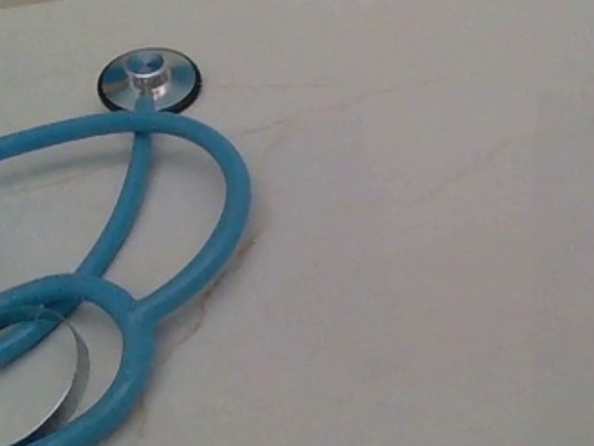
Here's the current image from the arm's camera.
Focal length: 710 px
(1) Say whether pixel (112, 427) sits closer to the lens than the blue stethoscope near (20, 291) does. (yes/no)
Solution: Yes
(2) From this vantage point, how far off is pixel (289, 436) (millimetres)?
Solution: Looks like 190mm.
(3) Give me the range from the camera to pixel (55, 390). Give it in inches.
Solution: It's 8.5in away.
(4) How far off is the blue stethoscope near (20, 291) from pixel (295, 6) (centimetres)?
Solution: Close to 21.6cm.
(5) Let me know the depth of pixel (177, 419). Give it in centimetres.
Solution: Pixel (177, 419) sits about 20.3cm away.
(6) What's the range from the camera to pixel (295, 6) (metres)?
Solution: Approximately 0.380m.
